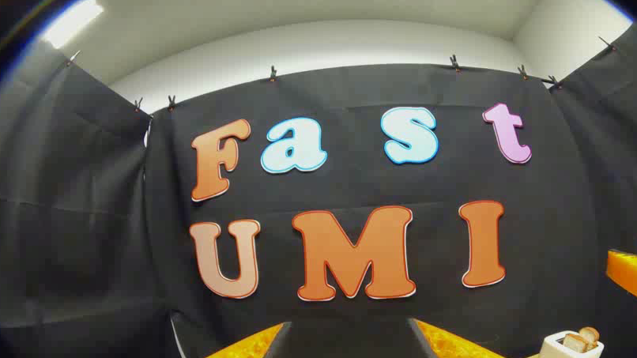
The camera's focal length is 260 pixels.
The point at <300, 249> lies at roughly 74.7 centimeters from the camera.
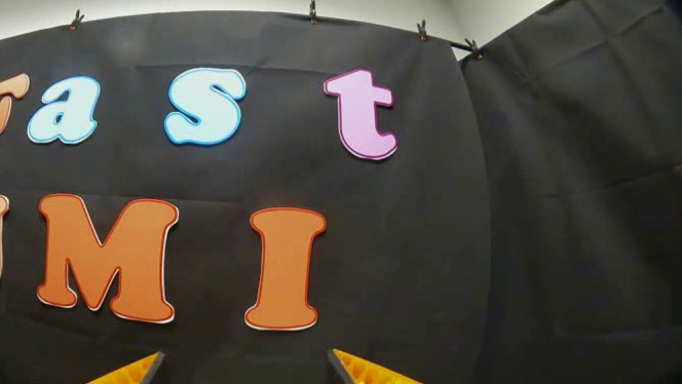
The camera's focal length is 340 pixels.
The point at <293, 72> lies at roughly 89.6 centimeters from the camera.
